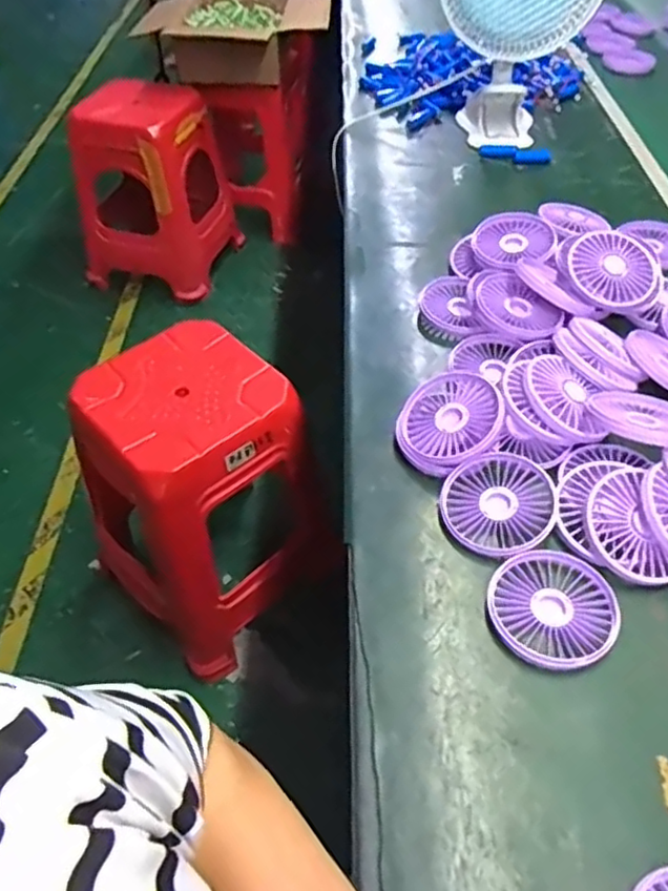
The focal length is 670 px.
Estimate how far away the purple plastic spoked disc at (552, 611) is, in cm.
48.0
